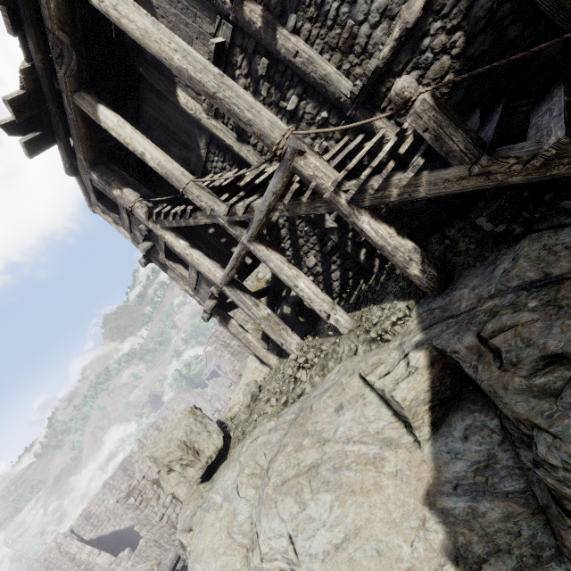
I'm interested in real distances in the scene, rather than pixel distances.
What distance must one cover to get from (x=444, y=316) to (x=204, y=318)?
774cm

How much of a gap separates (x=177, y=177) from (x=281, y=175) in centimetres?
274

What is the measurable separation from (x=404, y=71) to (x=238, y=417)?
9912 mm

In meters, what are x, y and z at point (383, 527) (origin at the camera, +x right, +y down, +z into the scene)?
(1.17, 2.91, 3.43)

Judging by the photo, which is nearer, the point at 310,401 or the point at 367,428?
the point at 367,428

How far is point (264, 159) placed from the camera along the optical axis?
7266mm

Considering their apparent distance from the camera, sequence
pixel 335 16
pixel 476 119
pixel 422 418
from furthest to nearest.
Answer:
1. pixel 335 16
2. pixel 476 119
3. pixel 422 418

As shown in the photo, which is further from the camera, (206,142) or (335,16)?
(206,142)

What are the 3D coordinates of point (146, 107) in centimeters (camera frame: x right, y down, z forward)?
(-400, -513, 823)

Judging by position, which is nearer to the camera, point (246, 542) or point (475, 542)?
point (475, 542)

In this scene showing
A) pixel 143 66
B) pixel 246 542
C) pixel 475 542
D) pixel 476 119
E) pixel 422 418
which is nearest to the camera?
pixel 475 542

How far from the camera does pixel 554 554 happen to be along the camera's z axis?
246 centimetres

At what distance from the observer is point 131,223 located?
9148mm

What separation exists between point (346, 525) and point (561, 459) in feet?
8.86

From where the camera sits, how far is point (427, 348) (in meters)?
3.70

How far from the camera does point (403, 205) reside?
241 inches

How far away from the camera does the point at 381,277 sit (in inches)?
263

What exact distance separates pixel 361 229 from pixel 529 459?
324cm

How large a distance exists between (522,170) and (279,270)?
4.18 m

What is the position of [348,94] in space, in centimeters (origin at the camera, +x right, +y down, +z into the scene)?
(116, -352, 525)

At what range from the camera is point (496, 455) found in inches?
119

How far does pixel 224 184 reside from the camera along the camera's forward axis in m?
7.12

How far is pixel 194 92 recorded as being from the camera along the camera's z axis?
7086 millimetres
